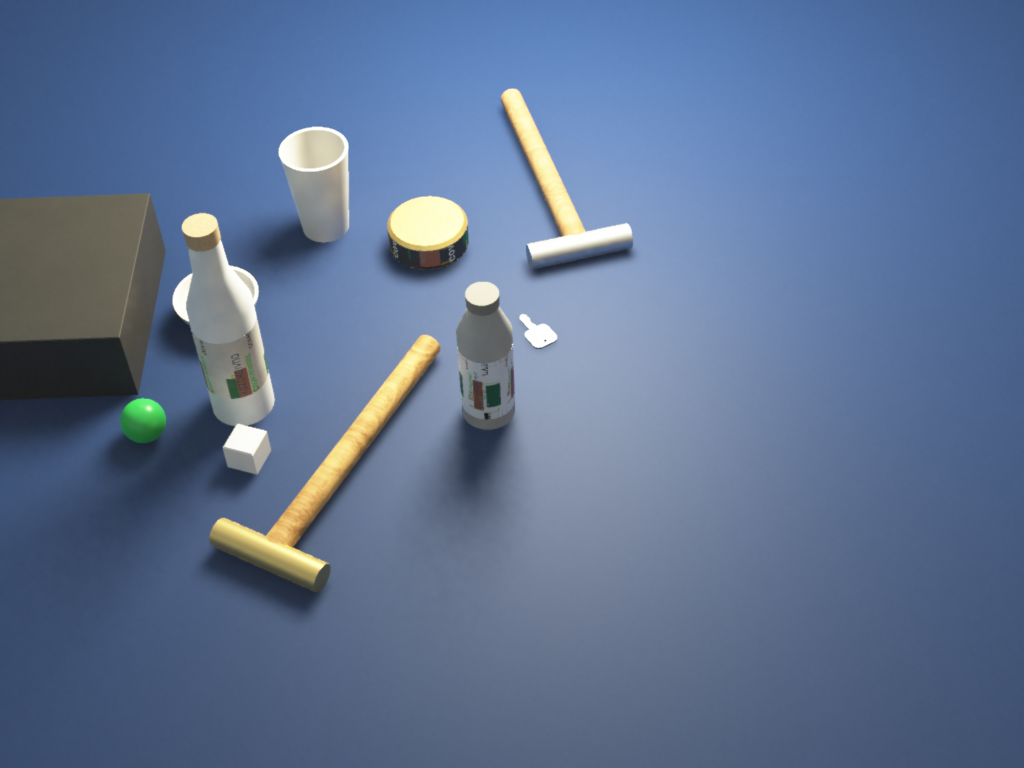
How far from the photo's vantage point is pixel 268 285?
1.521 metres

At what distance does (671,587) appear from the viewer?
1.257 metres

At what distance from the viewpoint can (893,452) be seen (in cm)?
135.1

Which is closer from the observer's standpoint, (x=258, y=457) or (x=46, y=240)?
(x=258, y=457)

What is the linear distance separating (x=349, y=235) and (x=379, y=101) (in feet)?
0.776

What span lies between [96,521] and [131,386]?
0.154 meters

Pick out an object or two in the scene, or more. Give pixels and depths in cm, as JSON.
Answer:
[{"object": "cup", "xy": [320, 185], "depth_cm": 149.5}, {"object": "hammer", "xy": [323, 483], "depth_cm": 131.2}]

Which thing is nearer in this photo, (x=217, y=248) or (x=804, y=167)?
(x=217, y=248)

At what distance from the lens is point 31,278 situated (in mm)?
1417

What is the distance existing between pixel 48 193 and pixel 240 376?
1.461 ft

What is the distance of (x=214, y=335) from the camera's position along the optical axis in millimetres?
1299

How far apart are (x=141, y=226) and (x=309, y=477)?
0.330 m

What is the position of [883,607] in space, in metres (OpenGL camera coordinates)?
(0.317, -0.191, -1.238)

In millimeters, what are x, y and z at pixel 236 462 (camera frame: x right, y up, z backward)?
(-256, -73, -1347)

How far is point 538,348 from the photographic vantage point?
4.755 ft

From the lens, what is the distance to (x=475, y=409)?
136.3cm

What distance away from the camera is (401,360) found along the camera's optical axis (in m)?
1.419
